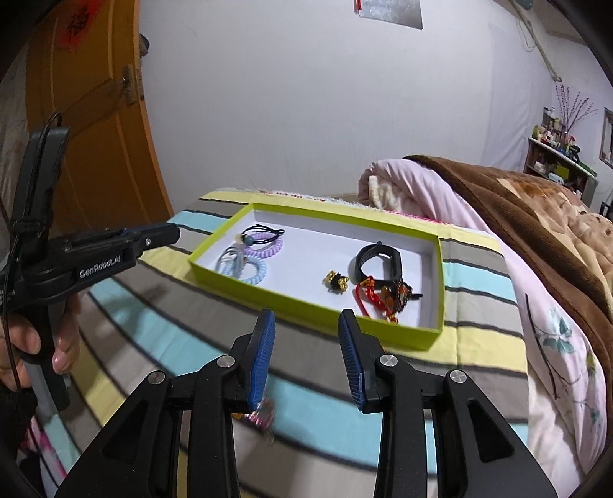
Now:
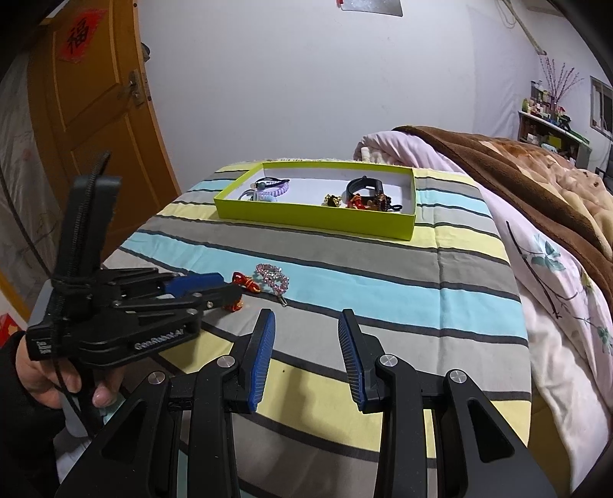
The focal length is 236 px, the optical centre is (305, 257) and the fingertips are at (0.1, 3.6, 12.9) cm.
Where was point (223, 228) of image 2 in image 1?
[199, 301]
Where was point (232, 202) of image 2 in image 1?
[208, 273]
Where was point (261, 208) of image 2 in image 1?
[244, 290]
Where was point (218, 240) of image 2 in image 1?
[191, 320]
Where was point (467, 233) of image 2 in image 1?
[492, 338]
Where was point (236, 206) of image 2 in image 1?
[214, 278]
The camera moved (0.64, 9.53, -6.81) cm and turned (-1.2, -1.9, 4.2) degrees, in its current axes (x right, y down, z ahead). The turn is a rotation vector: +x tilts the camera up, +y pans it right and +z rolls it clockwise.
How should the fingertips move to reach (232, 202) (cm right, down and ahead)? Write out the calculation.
Same point in image 1: (208, 273)
Lens distortion: small
With the camera's turn undone = (208, 273) rotated by (1.2, 1.9, -4.2) degrees = (218, 275)
Parallax in y = 275 - 202 = 73 px
Pixels from centre = 275 - 257 = 18 px
Depth = (focal length * move down - pixels from centre * move ahead) / parallax = (236 * 9.53 - 18 * (-6.81)) / 73 = (2249.08 - (-122.58)) / 73 = 2371.66 / 73 = 32.5 cm
Right of the camera ~ -10.6 cm
Down from the camera ~ -7.9 cm
Offset = (right, down, depth) - fingertips = (-10.6, -7.9, 32.5) - (0.1, 3.6, 12.9) = (-10.7, -11.5, 19.6) cm
Between the fingers? no
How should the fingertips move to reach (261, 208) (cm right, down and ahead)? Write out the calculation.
Same point in image 1: (244, 290)
Lens distortion: small
With the camera's turn undone = (244, 290) rotated by (1.2, 1.9, -4.2) degrees = (255, 289)
Parallax in y = 289 - 208 = 81 px
Pixels from centre = 289 - 257 = 32 px
Depth = (focal length * move down - pixels from centre * move ahead) / parallax = (236 * 9.53 - 32 * (-6.81)) / 81 = (2249.08 - (-217.92)) / 81 = 2467 / 81 = 30.5 cm
Right of the camera = (x - centre x) * depth / focal length = (261 - 305) * 30.5 / 236 = -5.7 cm
Down from the camera = (y - centre y) * depth / focal length = (208 - 257) * 30.5 / 236 = -6.3 cm
Offset = (right, down, depth) - fingertips = (-5.7, -6.3, 30.5) - (0.1, 3.6, 12.9) = (-5.8, -9.9, 17.6) cm
Between the fingers? no
